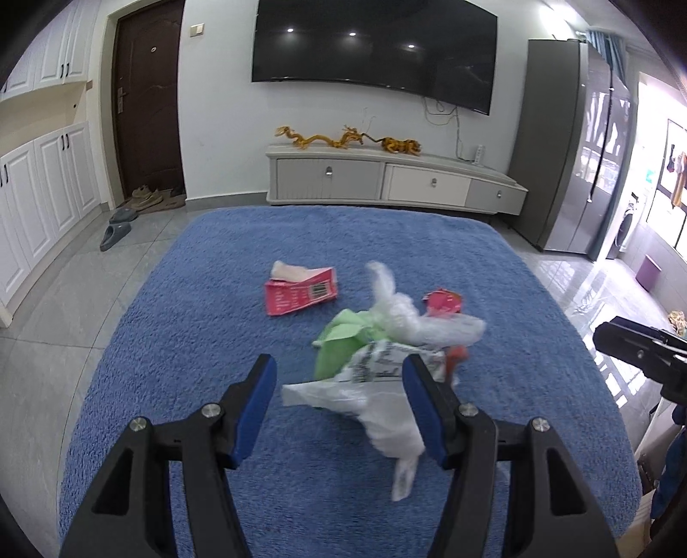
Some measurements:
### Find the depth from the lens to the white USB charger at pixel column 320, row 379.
no white USB charger visible

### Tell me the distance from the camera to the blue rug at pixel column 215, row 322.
241 mm

